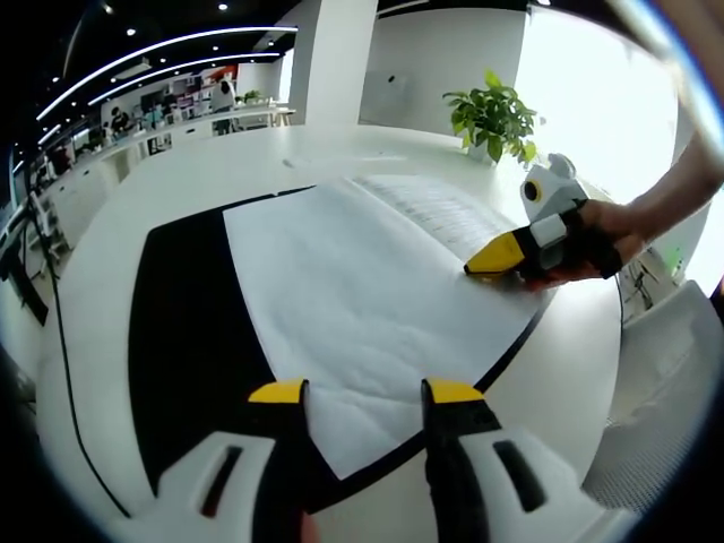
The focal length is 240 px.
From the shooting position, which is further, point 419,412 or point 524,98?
point 524,98

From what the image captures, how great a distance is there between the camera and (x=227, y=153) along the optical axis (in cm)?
47.0

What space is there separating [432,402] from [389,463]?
2.14 inches

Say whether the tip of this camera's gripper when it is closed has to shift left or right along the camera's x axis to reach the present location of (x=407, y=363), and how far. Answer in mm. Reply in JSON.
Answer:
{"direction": "right", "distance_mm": 23}

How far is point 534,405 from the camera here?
119 mm

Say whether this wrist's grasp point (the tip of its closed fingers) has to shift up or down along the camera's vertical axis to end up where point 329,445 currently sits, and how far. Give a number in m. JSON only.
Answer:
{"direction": "down", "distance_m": 0.029}

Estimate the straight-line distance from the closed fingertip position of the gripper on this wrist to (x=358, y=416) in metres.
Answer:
0.021

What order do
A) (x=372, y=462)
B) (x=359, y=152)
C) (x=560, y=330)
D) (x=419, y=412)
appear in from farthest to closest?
(x=359, y=152), (x=560, y=330), (x=419, y=412), (x=372, y=462)

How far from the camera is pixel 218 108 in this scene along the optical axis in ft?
9.388

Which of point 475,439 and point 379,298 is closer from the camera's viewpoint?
point 475,439

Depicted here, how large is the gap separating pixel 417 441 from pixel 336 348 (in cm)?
7.5

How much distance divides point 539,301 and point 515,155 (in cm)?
83.9

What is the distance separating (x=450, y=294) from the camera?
0.601 feet

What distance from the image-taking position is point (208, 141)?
24.08 inches

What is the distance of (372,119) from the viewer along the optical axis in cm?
304.4

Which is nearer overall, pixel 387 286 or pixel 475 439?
pixel 475 439

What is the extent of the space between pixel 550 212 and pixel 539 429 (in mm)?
203

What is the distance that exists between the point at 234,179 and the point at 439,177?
15.71 inches

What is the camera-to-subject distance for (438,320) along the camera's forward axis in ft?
0.536

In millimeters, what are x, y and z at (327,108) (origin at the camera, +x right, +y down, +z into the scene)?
(-446, -1937, 2317)

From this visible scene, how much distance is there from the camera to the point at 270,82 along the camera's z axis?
469.2cm

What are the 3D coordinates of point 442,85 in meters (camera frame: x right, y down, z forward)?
(0.922, -2.214, 2.081)

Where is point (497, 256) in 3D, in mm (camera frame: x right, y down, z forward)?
(104, -12, 167)

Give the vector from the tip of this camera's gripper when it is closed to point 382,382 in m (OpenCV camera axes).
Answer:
(0.007, 0.006, 0.012)

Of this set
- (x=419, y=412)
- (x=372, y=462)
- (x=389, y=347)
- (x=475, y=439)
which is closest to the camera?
(x=475, y=439)

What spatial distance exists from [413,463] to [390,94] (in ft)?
11.789

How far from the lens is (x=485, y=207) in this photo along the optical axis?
35.2 cm
